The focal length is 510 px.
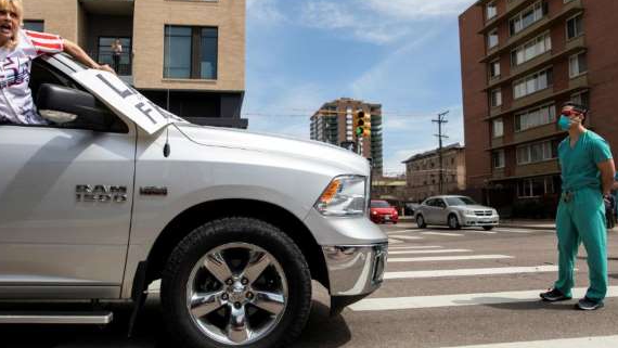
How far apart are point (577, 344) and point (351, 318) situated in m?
1.61

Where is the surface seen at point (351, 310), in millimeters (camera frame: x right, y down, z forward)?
(372, 1192, 4501)

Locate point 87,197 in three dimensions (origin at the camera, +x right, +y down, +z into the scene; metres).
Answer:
(-1.27, 0.14, 2.90)

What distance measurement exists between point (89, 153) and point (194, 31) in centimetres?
1889

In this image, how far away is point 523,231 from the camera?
20.4 m

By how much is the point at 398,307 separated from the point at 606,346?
65.7 inches

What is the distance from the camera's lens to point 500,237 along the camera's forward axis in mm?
15480

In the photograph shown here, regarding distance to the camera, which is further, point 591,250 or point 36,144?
point 591,250

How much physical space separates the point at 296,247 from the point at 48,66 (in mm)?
1978

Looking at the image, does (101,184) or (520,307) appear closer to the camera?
(101,184)

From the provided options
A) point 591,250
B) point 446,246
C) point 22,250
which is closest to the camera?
point 22,250

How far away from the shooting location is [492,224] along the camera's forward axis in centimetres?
2119

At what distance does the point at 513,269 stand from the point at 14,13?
260 inches

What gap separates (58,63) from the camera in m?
3.23

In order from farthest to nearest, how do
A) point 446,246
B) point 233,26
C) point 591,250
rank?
point 233,26 → point 446,246 → point 591,250

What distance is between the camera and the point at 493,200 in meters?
44.8

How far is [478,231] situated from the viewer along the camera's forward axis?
20.1 metres

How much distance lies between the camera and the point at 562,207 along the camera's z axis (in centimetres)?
494

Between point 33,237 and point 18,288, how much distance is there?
293 mm

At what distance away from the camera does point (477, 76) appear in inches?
1986

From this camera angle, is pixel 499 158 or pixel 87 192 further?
pixel 499 158

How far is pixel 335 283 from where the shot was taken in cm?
307

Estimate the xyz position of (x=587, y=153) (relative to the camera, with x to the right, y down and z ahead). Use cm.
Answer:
(249, -19, 468)
